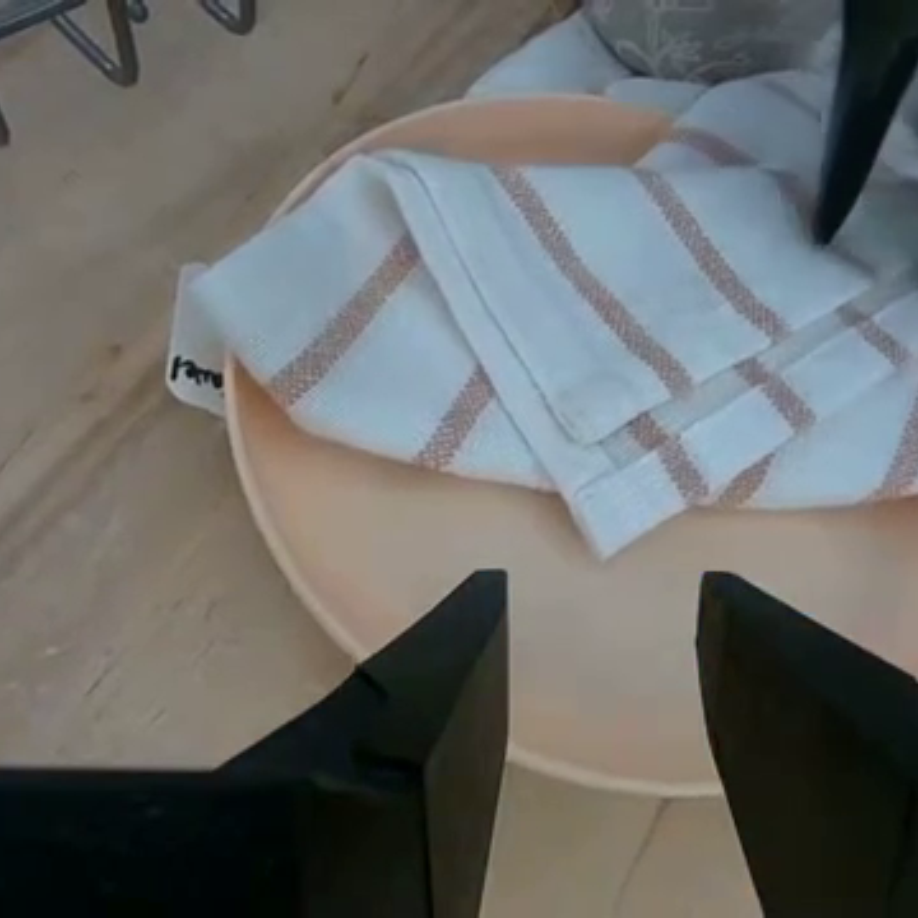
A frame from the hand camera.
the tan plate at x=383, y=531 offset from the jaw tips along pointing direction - 8.6 cm.
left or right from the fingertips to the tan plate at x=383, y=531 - Left.
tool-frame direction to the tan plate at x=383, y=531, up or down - Down.
